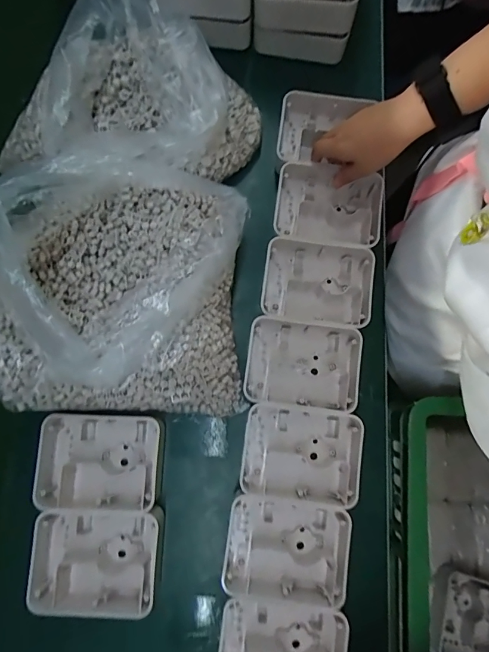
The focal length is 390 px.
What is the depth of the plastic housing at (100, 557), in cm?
42.6
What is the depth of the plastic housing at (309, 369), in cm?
46.4
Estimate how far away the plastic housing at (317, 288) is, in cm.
47.9
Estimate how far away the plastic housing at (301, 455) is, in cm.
44.6
